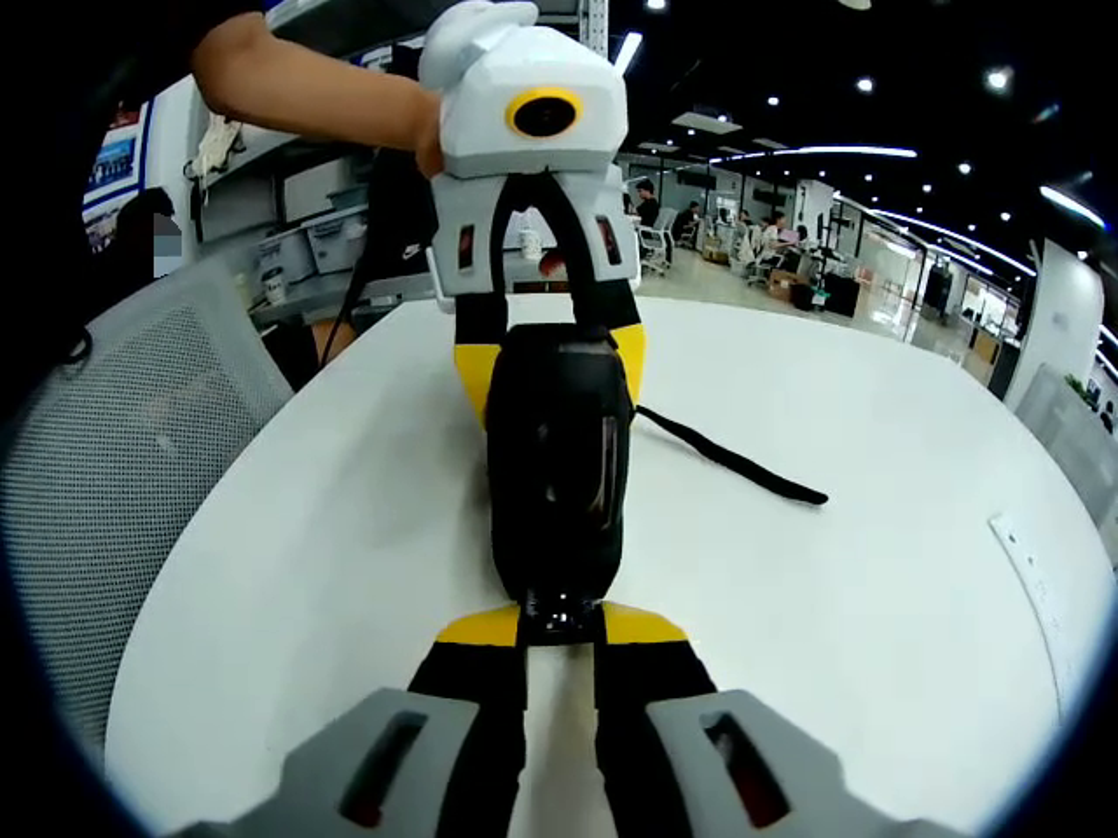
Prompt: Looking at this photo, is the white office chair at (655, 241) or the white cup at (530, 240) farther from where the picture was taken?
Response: the white office chair

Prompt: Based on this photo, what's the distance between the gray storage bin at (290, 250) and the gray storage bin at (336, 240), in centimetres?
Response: ~22.7 cm

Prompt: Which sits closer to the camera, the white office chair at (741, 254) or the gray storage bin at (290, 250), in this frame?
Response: the gray storage bin

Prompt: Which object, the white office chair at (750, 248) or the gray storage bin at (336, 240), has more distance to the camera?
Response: the white office chair

